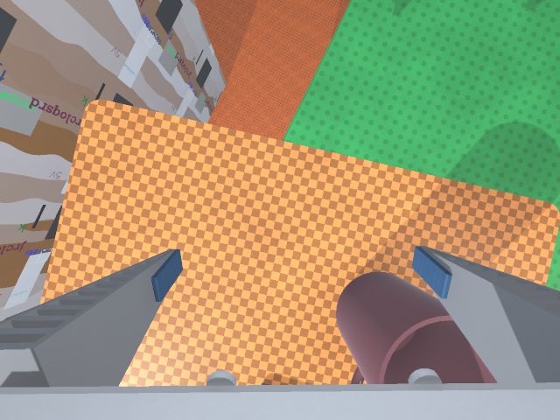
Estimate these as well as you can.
1. What's the camera's distance to the mug at (391, 318)? Tell me briefly.
Looks like 0.166 metres.
2. What's the camera's distance to the spot at (460, 7)? Tell me briefly.
Looks like 0.255 metres.
3. What's the camera's distance to the spot at (373, 327)? Tell me briefly.
Looks like 0.174 metres.
